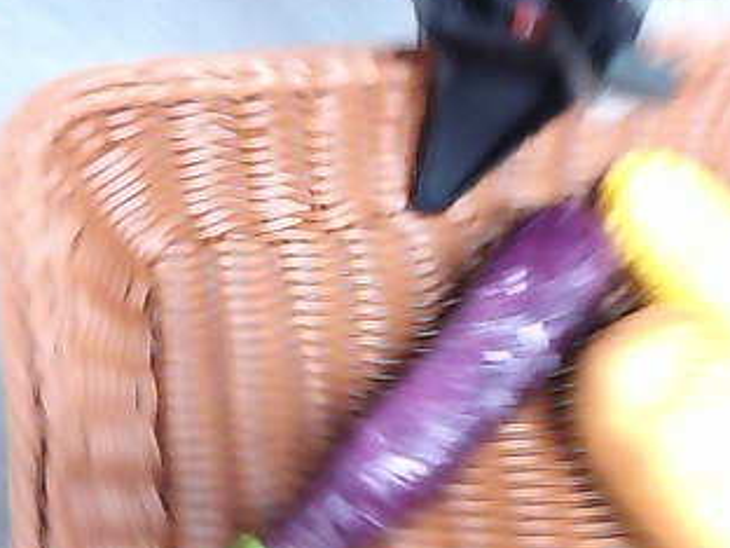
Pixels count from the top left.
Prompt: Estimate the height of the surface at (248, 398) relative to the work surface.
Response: 6.8 cm

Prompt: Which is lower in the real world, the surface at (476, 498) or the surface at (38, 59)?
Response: the surface at (38, 59)

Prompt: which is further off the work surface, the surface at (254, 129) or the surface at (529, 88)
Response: the surface at (529, 88)

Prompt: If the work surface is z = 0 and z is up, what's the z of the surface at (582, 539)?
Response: 6.5 cm

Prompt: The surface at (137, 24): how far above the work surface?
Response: 0.0 cm

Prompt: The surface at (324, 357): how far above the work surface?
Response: 6.8 cm

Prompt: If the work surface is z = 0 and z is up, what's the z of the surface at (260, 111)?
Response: 12.7 cm

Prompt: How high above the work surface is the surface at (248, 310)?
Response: 6.1 cm

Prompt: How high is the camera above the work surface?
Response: 43.3 cm

